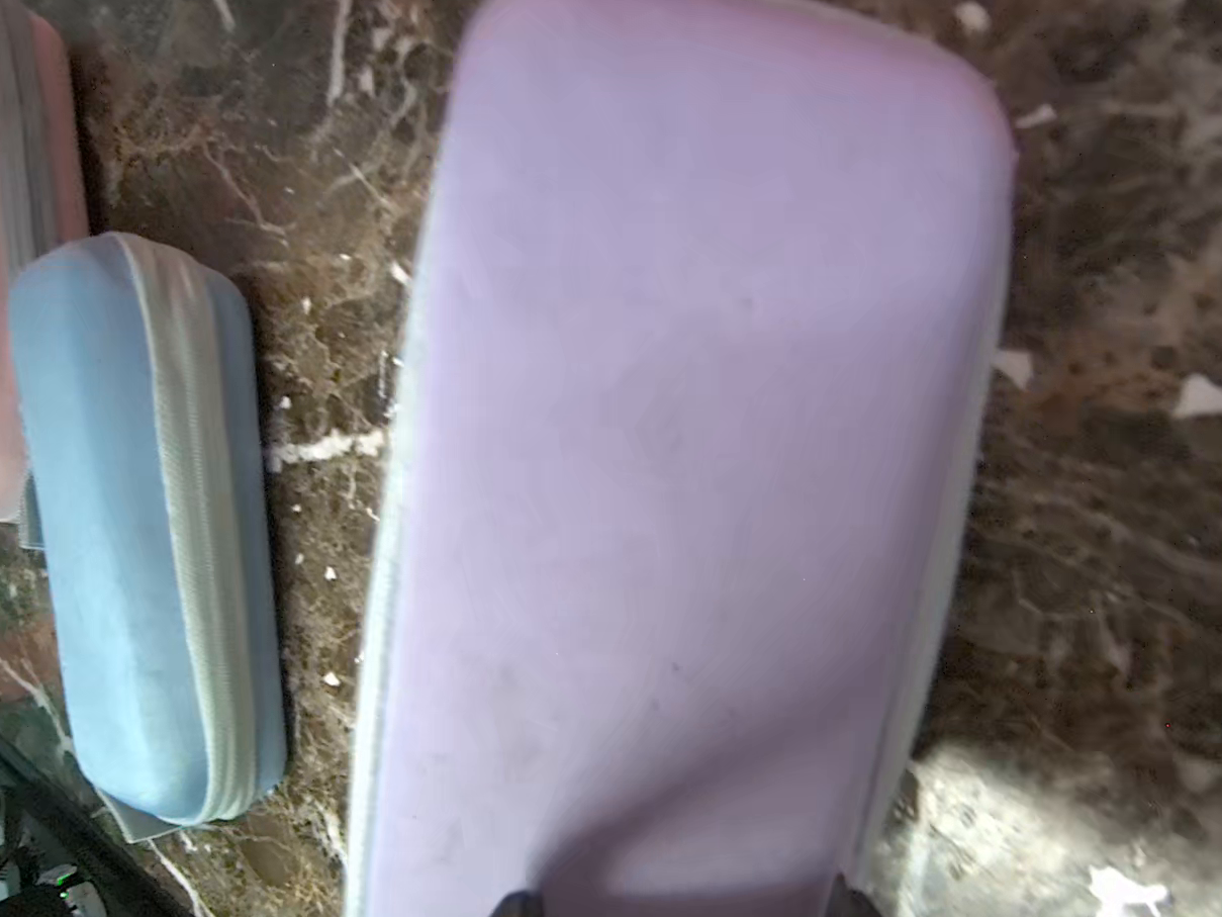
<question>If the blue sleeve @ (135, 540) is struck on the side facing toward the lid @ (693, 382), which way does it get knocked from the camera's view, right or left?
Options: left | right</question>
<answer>left</answer>
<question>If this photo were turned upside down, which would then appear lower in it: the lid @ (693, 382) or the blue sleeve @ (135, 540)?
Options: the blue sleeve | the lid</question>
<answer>the lid</answer>
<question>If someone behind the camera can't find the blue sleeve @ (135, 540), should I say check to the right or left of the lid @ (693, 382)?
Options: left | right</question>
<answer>left</answer>
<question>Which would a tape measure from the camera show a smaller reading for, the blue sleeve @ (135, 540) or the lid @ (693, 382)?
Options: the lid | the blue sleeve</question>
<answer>the lid</answer>
